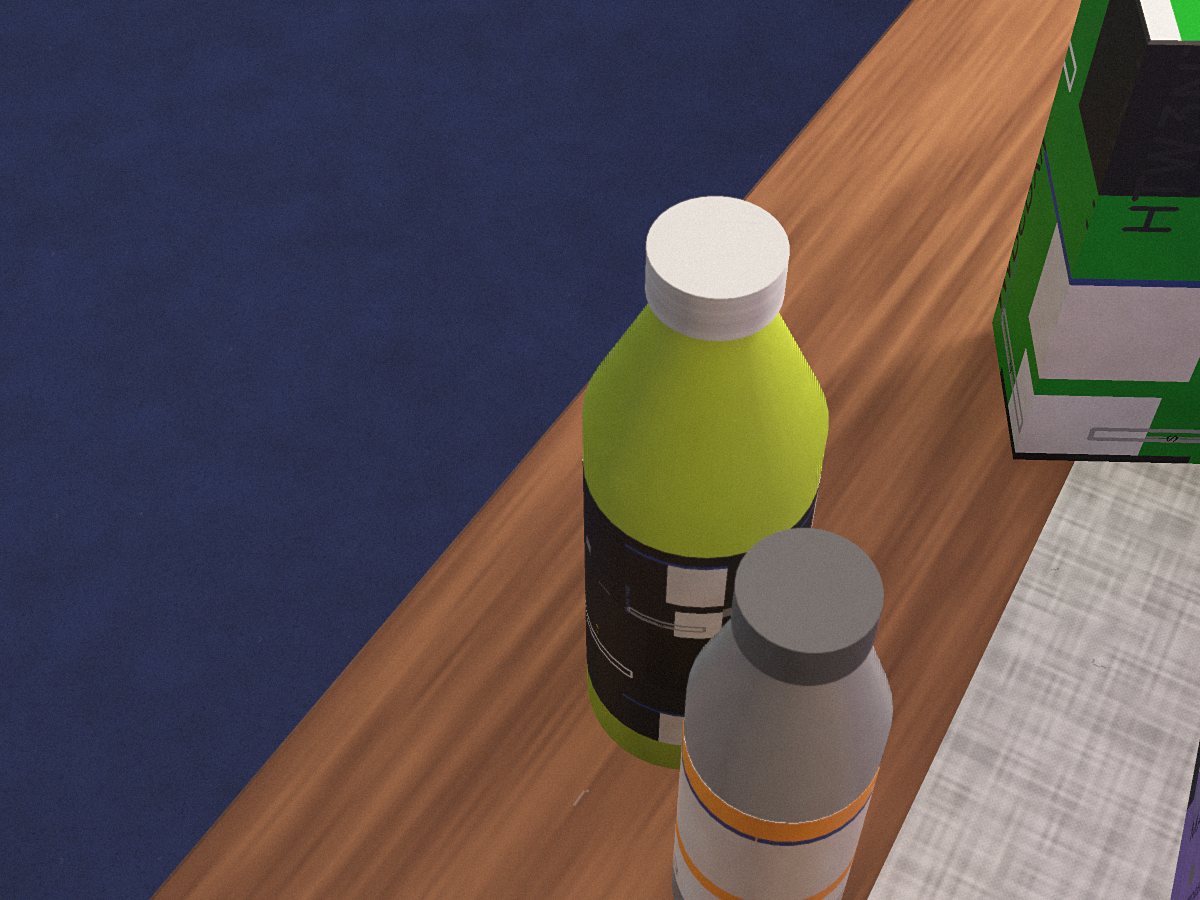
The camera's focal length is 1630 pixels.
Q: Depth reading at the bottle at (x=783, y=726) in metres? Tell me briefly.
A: 0.341 meters from the camera.
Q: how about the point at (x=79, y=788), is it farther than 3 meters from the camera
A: no
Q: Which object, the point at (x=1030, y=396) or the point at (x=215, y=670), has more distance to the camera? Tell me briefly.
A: The point at (x=215, y=670) is deeper.
